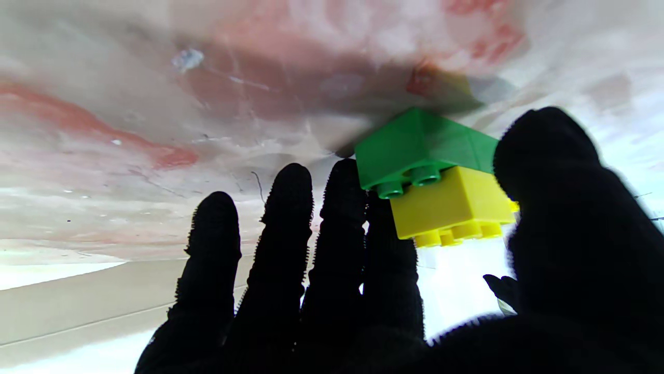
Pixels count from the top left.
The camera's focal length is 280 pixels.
Pick the nearer of the spot at (69,287) and the spot at (245,131). Answer: the spot at (245,131)
How much farther away does the spot at (643,85) sit than the spot at (567,27)? Answer: about 2.8 centimetres
Which one's nearer, the spot at (392,275) or the spot at (480,214)? Answer: the spot at (480,214)
Can you tell how far the spot at (500,80) is from the camera? Answer: about 8.8 centimetres
The spot at (643,85) is how far from the spot at (480,214)? Answer: about 7.9 centimetres
